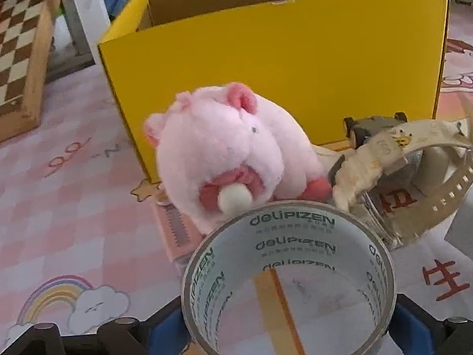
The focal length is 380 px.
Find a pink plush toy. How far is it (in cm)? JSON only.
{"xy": [231, 152], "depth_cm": 14.7}
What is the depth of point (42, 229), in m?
0.251
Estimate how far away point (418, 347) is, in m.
0.106
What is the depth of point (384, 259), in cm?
13.2
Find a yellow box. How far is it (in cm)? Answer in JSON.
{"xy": [335, 36], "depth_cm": 22.4}
